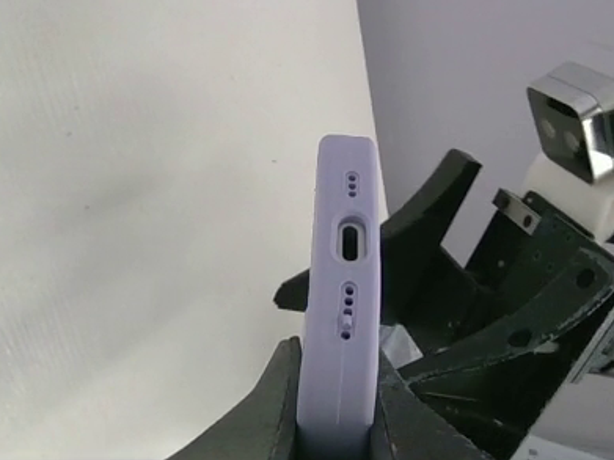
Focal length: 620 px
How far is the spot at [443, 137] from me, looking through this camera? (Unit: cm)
Approximately 71.8 centimetres
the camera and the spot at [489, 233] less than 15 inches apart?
Yes
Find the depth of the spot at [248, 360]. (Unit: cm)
Approximately 53.7 centimetres
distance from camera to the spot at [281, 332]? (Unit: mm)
Approximately 588 millimetres
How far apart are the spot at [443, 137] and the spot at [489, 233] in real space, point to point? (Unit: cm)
Approximately 43.9 centimetres
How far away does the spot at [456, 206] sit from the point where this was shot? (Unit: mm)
Approximately 307 millimetres
